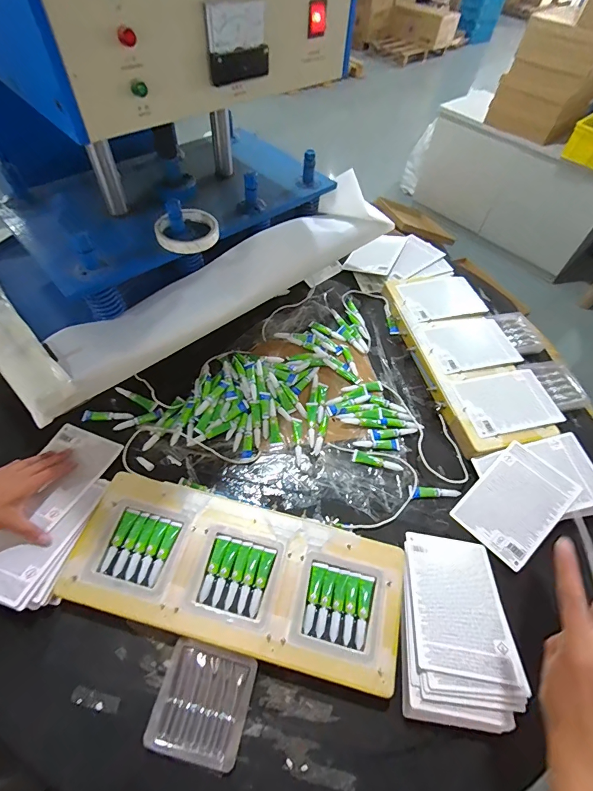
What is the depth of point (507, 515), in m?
0.580
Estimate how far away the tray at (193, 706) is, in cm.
43.6
